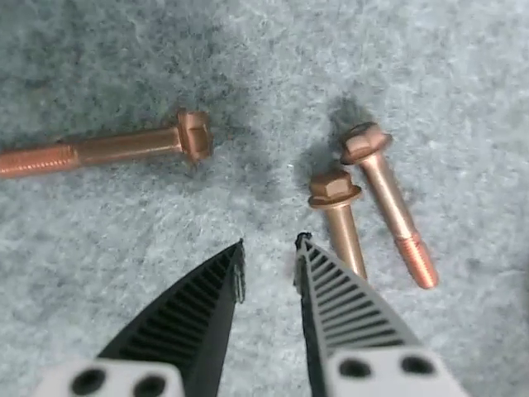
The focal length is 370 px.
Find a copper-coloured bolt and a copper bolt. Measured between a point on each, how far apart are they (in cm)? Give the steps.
Copper-coloured bolt: at (333, 190), depth ~ 13.7 cm
Copper bolt: at (188, 136), depth ~ 12.5 cm
Offset in the image plane ~ 5.4 cm
Depth offset = 13.7 - 12.5 = 1.2 cm
Straight-line distance = sqrt(offset in the image plane**2 + depth offset**2) = sqrt(5.4**2 + 1.2**2) = 5.5 cm
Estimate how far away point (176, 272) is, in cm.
14.7
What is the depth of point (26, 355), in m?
0.14
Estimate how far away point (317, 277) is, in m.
0.10
